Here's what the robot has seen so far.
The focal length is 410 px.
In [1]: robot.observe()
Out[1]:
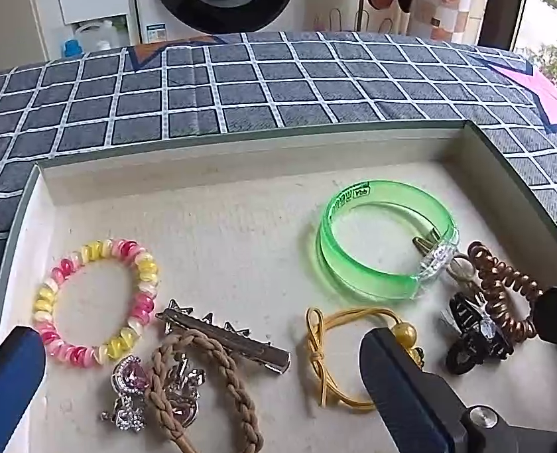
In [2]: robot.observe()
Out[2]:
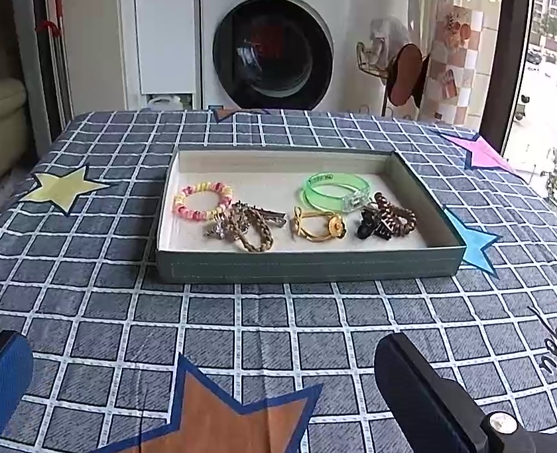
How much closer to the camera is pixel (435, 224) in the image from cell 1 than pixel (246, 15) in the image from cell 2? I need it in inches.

47.0 inches.

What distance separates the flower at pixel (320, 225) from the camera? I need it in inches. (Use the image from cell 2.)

17.0 inches.

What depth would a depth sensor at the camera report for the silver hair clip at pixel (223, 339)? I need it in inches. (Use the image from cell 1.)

6.7 inches.

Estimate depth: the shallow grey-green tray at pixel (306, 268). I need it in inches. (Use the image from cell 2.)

13.9 inches.

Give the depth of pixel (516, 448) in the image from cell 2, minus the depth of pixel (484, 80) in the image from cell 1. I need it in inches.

-13.1 inches.

